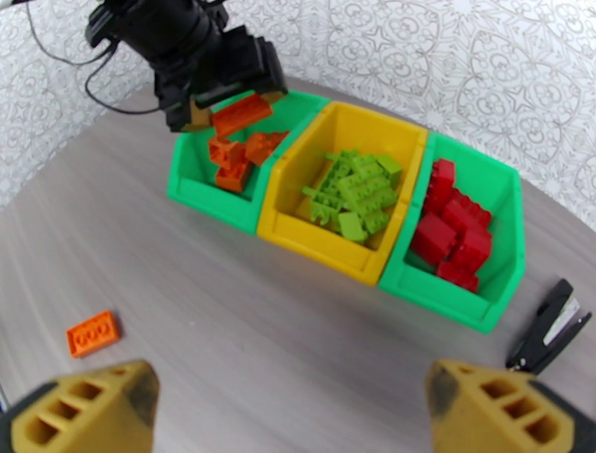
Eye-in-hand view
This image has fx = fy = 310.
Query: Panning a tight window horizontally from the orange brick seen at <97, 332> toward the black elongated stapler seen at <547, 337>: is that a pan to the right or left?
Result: Right
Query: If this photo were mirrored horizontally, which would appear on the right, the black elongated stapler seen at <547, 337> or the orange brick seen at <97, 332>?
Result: The orange brick
